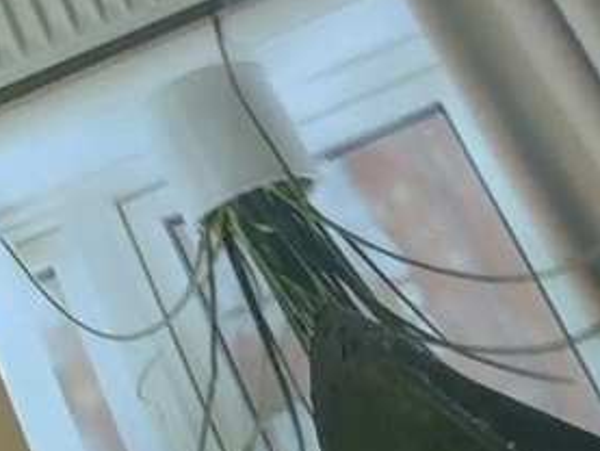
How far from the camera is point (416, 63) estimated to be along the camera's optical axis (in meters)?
0.331

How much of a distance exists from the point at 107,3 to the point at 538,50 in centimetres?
14.5

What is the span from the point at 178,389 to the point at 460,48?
0.485 ft

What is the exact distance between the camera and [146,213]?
1.004 ft

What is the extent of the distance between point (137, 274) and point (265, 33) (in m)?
0.094

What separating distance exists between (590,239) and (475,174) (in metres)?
0.040

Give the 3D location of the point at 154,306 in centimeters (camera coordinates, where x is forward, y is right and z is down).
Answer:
(30.0, -4.7, 2.6)

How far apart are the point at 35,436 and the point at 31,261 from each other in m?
0.057

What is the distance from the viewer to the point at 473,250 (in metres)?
0.320

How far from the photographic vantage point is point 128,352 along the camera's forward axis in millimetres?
295

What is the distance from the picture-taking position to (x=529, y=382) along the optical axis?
31.2 centimetres

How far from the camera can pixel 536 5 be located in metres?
0.342

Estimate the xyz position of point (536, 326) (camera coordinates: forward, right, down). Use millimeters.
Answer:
(317, 70, 31)

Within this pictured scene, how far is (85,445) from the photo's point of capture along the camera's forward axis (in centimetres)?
28.7

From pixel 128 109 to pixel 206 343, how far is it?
0.083m

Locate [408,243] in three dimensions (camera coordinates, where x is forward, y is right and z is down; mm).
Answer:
(317, 32, 6)

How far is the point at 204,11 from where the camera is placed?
0.324m

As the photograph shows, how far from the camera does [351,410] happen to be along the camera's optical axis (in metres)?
0.130
